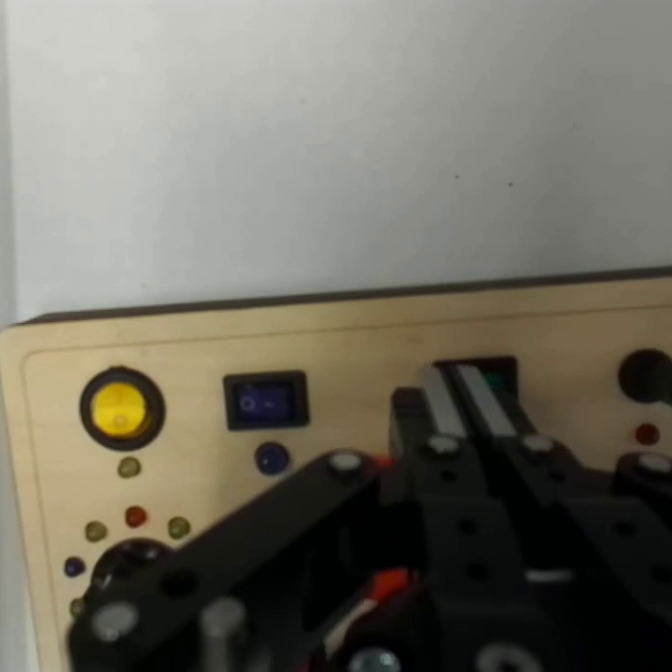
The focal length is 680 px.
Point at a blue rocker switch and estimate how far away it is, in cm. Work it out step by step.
Location: (266, 403)
Edge pixels: (226, 403), (307, 398)
Size in pixels = √((307 − 226)² + (403 − 398)²) = 81 px
Actual size ≈ 2.1 cm
Depth = focal length × actual size ÷ size in pixels = 680 × 2.1 ÷ 81 = 17.6 cm
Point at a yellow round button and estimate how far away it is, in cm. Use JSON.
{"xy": [119, 412], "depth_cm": 17.6}
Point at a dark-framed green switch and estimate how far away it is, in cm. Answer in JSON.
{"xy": [497, 380], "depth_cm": 16.9}
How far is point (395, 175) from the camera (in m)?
0.194
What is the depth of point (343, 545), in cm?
11.9
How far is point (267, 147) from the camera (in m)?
0.196
